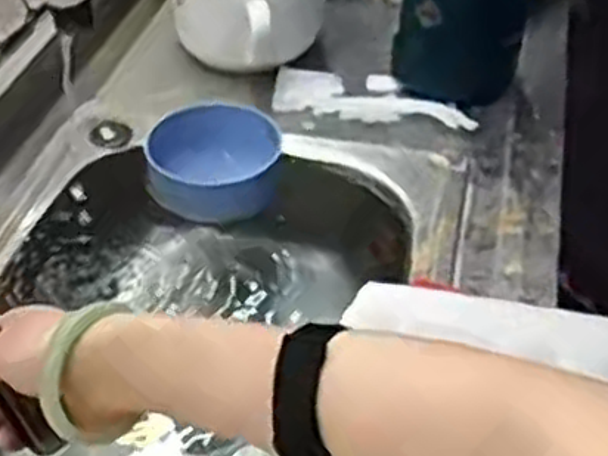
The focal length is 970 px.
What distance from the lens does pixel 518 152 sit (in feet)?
2.82

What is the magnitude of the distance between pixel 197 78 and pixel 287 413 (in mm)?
595

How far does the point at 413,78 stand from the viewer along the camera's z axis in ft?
3.04

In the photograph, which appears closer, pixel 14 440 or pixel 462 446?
pixel 462 446

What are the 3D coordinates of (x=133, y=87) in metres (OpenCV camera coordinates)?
(-0.167, -0.136, 0.953)

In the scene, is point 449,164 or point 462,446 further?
point 449,164

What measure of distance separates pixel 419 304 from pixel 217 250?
0.17 metres

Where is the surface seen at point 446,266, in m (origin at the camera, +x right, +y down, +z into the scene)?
(0.102, 0.029, 0.722)

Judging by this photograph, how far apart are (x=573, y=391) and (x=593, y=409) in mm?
11

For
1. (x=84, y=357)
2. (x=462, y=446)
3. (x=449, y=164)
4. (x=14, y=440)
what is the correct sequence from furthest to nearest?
(x=449, y=164) → (x=14, y=440) → (x=84, y=357) → (x=462, y=446)

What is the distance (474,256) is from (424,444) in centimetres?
37.5

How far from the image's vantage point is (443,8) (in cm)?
89.5

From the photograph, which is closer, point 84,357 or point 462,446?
point 462,446

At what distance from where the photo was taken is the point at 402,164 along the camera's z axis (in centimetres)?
83.3

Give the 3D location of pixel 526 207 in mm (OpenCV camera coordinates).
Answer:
(171, -15, 786)

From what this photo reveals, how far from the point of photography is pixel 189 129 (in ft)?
2.73

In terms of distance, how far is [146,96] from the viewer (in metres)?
0.95

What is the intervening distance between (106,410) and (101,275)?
231 millimetres

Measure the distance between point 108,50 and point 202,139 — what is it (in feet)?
0.99

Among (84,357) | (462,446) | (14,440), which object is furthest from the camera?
(14,440)

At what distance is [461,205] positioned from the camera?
2.577ft

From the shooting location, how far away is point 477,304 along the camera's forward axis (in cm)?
66.9

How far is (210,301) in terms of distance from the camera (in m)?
0.70
